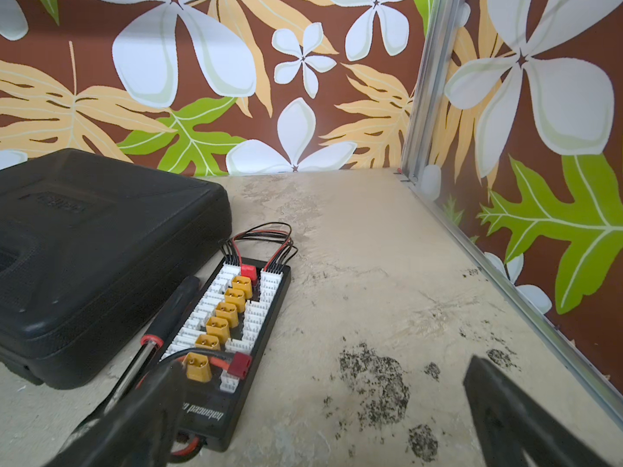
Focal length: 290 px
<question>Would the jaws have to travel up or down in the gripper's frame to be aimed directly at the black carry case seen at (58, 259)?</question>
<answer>Down.</answer>
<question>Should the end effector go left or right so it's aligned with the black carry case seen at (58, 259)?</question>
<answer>Left.</answer>
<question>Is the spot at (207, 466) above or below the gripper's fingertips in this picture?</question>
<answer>Below.</answer>
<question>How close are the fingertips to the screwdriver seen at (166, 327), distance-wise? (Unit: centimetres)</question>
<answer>About 17.2cm.</answer>
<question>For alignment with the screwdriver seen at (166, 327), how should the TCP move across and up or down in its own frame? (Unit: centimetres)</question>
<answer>Left 11.8cm, then down 8.1cm.</answer>
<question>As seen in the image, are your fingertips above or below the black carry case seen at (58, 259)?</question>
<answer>Below.</answer>
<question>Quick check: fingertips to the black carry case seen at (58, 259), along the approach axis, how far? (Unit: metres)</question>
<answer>About 0.102m.</answer>
